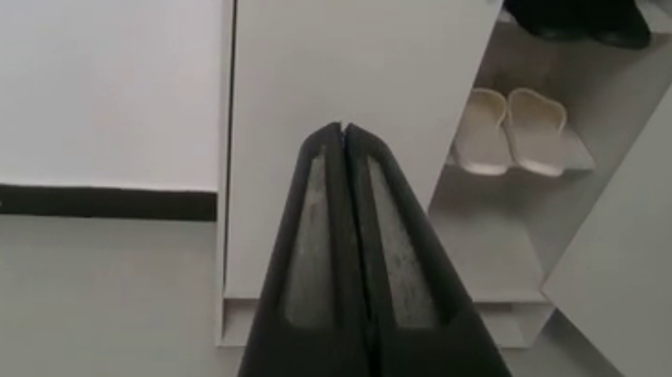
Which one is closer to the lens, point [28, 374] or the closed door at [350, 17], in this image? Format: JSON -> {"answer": "closed door at [350, 17]"}
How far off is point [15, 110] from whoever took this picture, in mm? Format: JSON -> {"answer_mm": 950}
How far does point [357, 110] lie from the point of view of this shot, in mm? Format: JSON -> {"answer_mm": 655}
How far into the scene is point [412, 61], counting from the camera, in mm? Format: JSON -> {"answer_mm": 624}
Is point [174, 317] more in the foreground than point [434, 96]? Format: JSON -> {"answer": false}
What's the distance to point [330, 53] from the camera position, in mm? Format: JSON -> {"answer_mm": 598}
